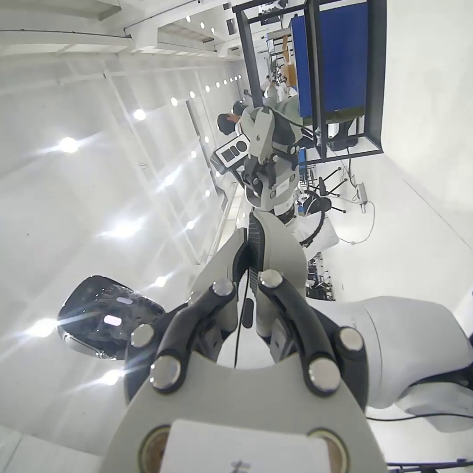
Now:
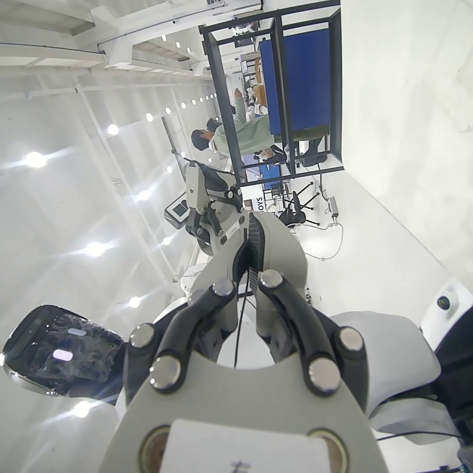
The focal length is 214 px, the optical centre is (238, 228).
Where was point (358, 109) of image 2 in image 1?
[403, 88]
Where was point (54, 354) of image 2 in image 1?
[105, 320]
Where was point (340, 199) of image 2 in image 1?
[369, 185]
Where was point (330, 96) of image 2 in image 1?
[366, 75]
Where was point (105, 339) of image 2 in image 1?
[149, 308]
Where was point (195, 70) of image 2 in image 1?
[219, 51]
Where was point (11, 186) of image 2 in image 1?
[48, 170]
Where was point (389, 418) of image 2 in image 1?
[419, 399]
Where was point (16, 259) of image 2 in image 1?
[54, 238]
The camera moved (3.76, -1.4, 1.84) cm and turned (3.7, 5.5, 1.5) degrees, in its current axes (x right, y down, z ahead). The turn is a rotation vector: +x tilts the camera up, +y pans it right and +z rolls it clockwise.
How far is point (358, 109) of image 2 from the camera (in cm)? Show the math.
In image 1: (403, 88)
Lens distortion: too large to triangulate
Depth by eye: about 51.1 cm
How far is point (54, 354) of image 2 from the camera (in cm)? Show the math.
In image 1: (105, 320)
Lens distortion: too large to triangulate
Depth by eye: about 40.2 cm
